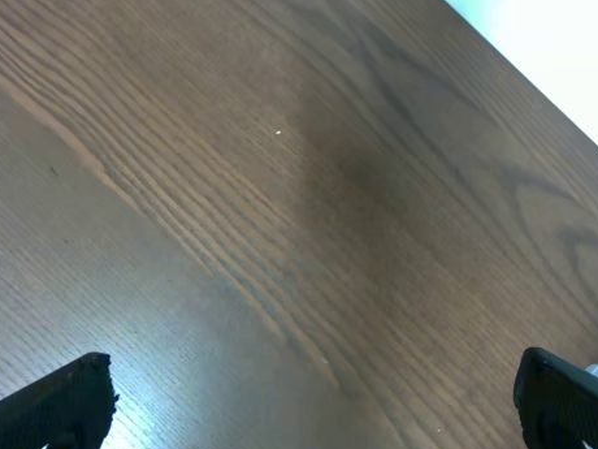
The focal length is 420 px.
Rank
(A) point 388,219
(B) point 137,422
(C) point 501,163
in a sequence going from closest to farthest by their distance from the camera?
(B) point 137,422
(A) point 388,219
(C) point 501,163

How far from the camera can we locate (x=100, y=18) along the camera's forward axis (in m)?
0.364

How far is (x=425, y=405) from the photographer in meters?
0.365

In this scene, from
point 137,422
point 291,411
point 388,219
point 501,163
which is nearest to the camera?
point 137,422

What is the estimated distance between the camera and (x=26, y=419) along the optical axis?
0.228 feet

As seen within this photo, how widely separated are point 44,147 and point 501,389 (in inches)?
17.49

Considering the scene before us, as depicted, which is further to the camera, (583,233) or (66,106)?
(583,233)

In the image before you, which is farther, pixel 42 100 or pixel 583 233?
pixel 583 233

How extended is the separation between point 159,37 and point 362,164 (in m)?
0.212

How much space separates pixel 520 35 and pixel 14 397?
467 millimetres

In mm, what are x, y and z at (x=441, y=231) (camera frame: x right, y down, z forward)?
(133, 6, 392)

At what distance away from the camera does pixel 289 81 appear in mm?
387

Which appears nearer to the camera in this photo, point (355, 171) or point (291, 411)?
point (291, 411)

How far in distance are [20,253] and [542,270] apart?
0.459 meters

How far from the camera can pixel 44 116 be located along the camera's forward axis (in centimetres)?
34.3

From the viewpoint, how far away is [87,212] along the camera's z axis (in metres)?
0.338

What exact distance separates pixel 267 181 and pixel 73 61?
0.624ft

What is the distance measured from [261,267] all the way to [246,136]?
4.55 inches

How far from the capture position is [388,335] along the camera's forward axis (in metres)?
0.368

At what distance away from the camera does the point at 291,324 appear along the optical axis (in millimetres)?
354

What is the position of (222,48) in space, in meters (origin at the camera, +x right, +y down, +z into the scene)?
(-0.068, -0.158, 0.380)

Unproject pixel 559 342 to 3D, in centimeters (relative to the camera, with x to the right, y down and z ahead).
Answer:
(25.0, 11.3, 39.8)

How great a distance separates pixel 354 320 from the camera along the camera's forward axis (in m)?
0.364
